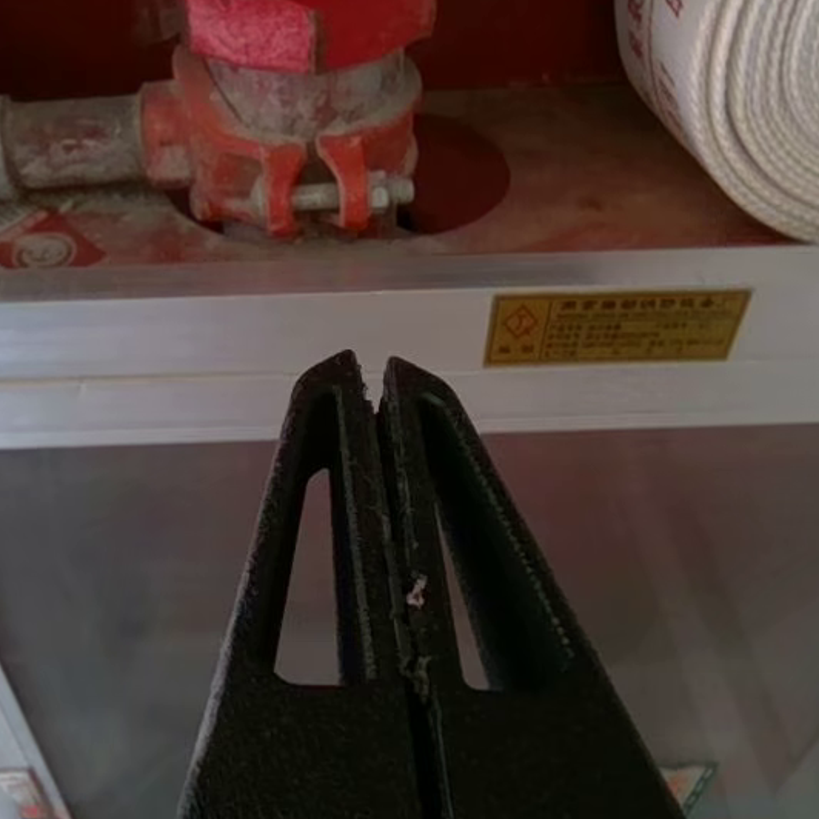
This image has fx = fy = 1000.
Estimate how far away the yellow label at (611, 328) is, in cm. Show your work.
Real size ≈ 9.2 cm
Edges: (486, 330), (740, 326)
Size in pixels = √((740 - 486)² + (330 - 326)²) = 254 px
Distance = focal length × real size / size in pixels = 1000 × 9.2 / 254 = 36.2 cm
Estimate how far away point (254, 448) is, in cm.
40.9
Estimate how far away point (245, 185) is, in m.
0.375
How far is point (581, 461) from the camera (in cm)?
41.3
